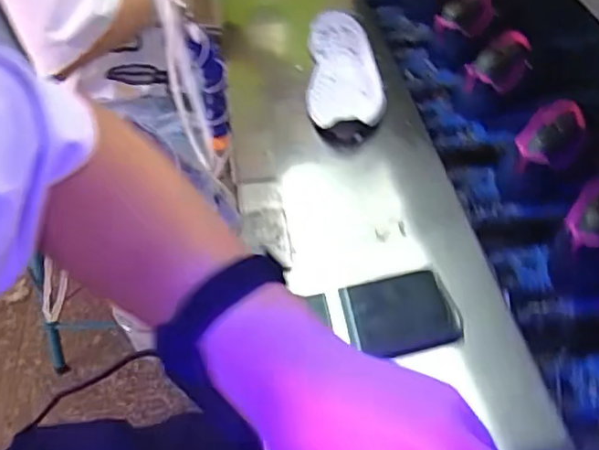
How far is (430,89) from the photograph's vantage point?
37.28 inches

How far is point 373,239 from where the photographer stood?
65.9 cm

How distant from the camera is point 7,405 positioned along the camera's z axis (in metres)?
1.397

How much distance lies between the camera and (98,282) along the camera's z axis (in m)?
0.350

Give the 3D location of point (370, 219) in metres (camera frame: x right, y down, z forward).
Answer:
(0.080, -0.008, 0.673)

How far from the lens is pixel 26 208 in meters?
0.324

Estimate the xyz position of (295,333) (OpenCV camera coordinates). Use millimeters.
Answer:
(-1, 54, 309)

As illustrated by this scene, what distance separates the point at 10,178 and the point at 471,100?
2.336 feet

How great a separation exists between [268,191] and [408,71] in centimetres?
39.5

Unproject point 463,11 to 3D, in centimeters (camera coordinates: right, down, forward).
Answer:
(26.0, -33.8, 94.5)

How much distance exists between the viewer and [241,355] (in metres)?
0.302

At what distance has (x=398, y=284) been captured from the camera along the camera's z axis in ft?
1.950

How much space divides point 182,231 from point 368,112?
488 millimetres

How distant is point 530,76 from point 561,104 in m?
0.331

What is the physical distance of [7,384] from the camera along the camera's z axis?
141.7 centimetres

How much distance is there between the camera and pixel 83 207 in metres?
0.335
